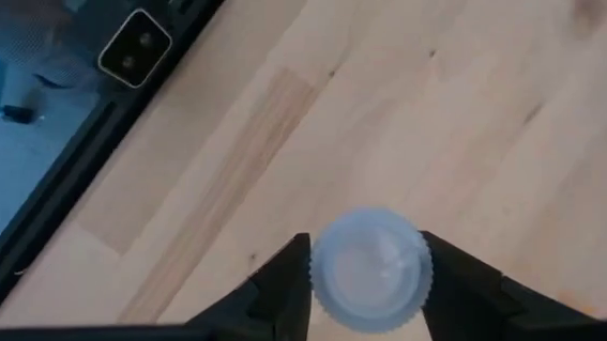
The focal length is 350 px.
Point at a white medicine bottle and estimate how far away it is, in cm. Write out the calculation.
Location: (369, 269)
Endpoints: (327, 226), (414, 313)
Span in the image = sqrt((414 - 327)^2 + (313 - 226)^2) = 123 px
Real span ≈ 3.1 cm
Distance = focal length * real span / span in the image = 350 * 3.1 / 123 = 8.8 cm
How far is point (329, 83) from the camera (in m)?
0.26
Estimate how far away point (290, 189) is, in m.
0.26
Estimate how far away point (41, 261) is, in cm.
25.3
